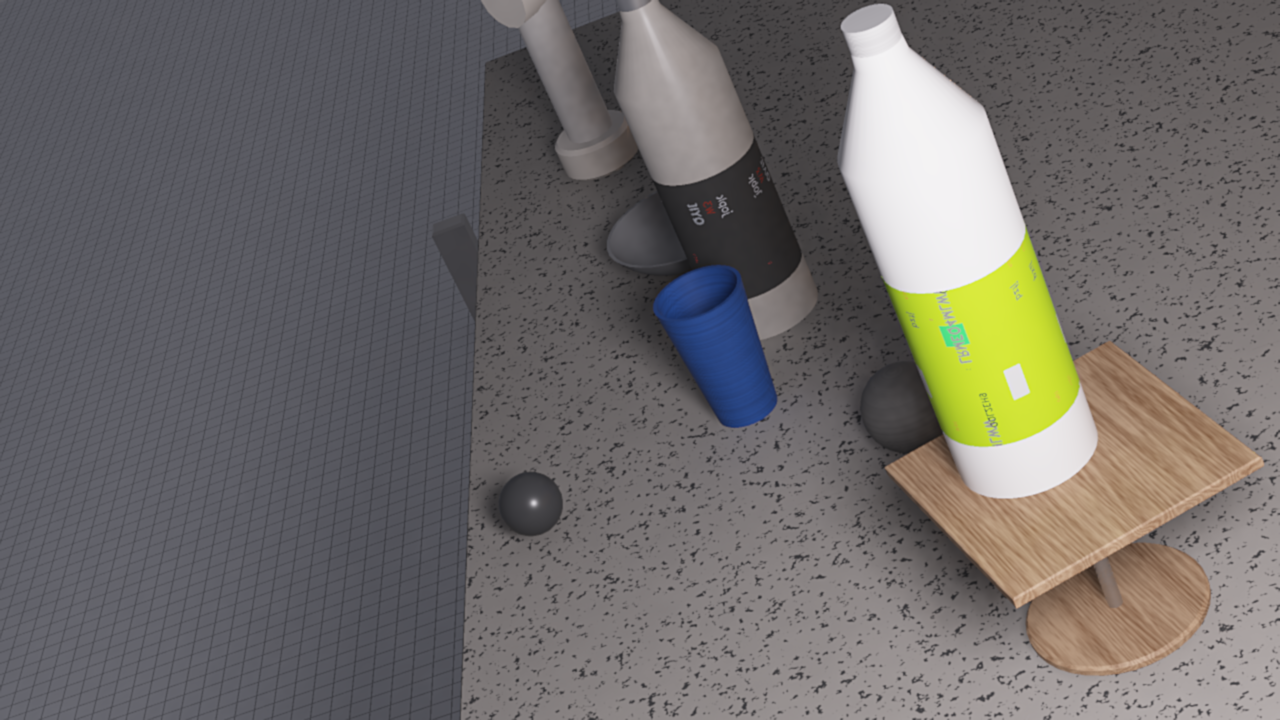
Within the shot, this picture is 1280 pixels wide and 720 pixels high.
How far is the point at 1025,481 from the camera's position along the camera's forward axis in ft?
4.698

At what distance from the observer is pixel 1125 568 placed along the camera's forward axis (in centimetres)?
153.2

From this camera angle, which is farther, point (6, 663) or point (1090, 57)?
point (6, 663)

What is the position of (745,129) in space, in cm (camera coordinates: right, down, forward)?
(8.3, -18.0, 187.1)

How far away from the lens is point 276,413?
13.247ft

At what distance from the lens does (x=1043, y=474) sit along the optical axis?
1.430 meters

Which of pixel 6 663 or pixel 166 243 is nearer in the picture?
pixel 6 663

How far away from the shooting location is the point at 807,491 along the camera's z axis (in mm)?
1746

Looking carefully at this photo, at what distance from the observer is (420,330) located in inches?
160.79

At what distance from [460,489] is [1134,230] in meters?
1.900

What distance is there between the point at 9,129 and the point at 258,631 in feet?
8.390

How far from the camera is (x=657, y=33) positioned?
1.820 meters

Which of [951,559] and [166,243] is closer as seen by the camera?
[951,559]

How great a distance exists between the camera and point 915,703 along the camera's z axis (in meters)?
1.516

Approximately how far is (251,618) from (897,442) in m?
2.021

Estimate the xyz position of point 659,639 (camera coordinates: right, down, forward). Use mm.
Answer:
(14, 195, 1669)

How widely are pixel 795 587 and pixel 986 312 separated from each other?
1.166 ft

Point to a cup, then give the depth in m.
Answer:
[719,343], 1.797 m
